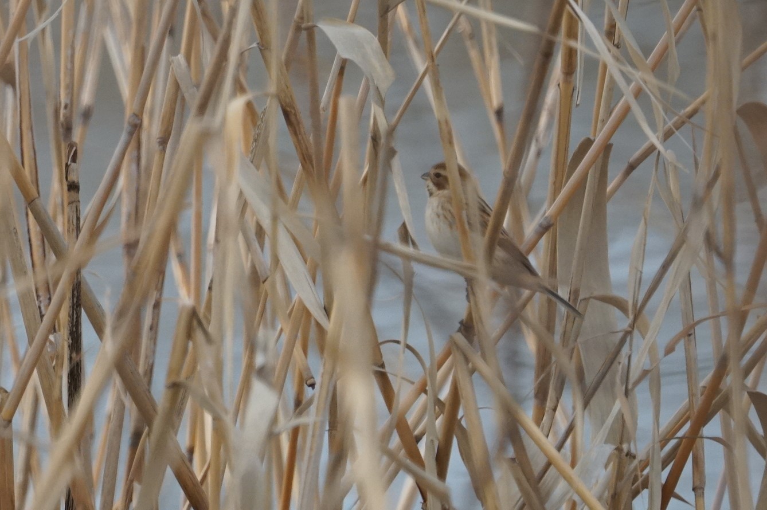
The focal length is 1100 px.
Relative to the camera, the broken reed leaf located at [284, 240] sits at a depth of 69 centimetres.
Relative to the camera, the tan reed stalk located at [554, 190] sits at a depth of 88 centimetres.
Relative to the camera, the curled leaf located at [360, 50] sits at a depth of 67 centimetres.
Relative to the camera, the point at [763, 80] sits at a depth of 70 centimetres.
